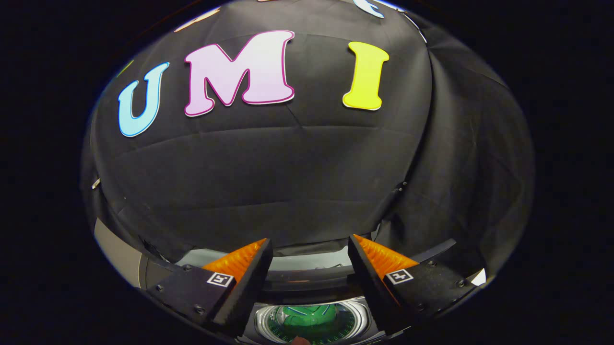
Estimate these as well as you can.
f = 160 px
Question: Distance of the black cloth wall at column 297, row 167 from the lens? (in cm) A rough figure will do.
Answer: Approx. 55 centimeters.

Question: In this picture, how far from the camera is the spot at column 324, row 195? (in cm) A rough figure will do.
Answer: Approx. 64 centimeters.

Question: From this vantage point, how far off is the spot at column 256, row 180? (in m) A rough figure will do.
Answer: Approx. 0.54 meters.

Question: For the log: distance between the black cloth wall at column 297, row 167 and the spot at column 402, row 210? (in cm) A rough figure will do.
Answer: Approx. 62 centimeters.

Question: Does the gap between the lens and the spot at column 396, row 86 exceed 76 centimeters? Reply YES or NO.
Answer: NO.

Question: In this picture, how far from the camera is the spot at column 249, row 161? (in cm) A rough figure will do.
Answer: Approx. 50 centimeters.

